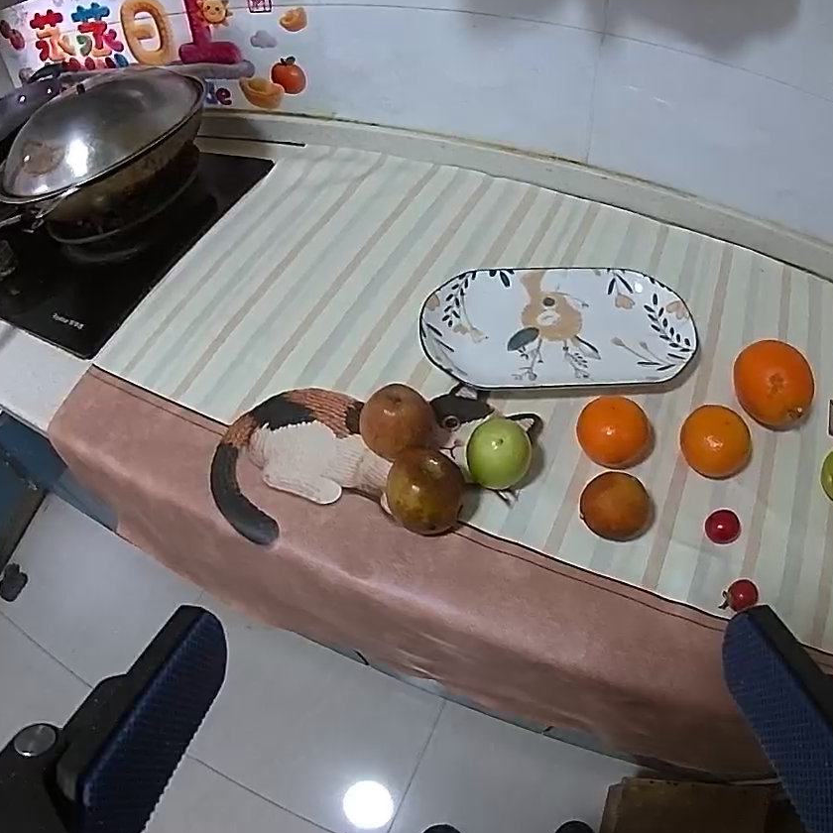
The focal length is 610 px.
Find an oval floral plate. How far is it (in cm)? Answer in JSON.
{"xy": [503, 329], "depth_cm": 60.9}
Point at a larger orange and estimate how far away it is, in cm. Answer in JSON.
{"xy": [773, 379], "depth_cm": 50.8}
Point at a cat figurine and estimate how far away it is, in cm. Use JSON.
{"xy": [304, 436], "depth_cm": 54.9}
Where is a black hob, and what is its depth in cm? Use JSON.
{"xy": [67, 294], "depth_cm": 66.5}
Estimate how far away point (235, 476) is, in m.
0.524
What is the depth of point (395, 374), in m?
0.587
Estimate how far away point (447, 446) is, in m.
0.541
